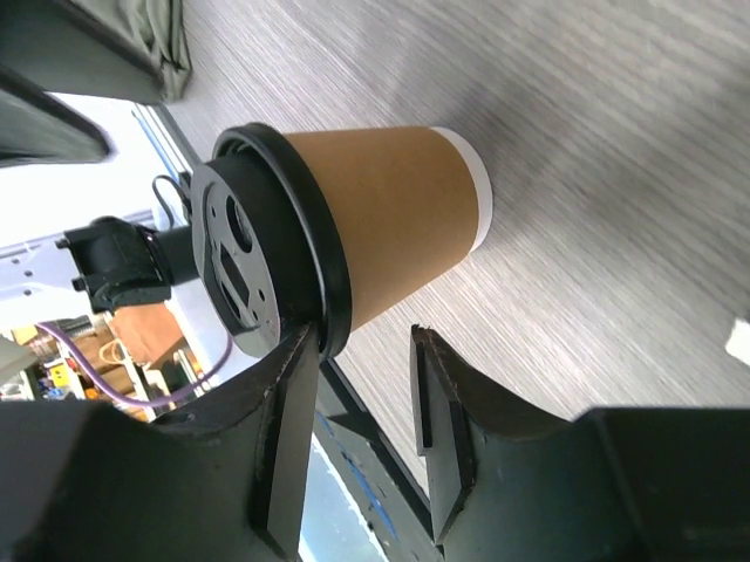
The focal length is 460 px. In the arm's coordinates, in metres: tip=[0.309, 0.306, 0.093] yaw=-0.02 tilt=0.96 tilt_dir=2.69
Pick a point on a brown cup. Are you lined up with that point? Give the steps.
Brown cup: pixel (407, 192)
Where the gripper would land if it went straight down: (368, 335)
Offset right in the image ~ -0.015 m, after correcting for the viewing angle (in raw pixels, the point is right of the landing spot)
Offset up in the image ~ 0.039 m
Image right, in the arm's axes = (cos(yaw), sin(yaw)) = (cos(-0.02), sin(-0.02)) = (1.000, -0.020)
Image up, in the arm's axes = (-sin(yaw), cos(yaw)) = (0.020, 1.000)
Move = offset right * image right + offset up * image up = -0.015 * (1.000, -0.020) + 0.039 * (0.020, 1.000) = (-0.014, 0.039) m
New position = tip + move = (0.309, 0.306) + (-0.014, 0.039) = (0.295, 0.345) m
Distance to move = sqrt((-0.014)**2 + 0.039**2) = 0.041 m
Lined up (within 0.02 m)? 0.041 >= 0.02, so no
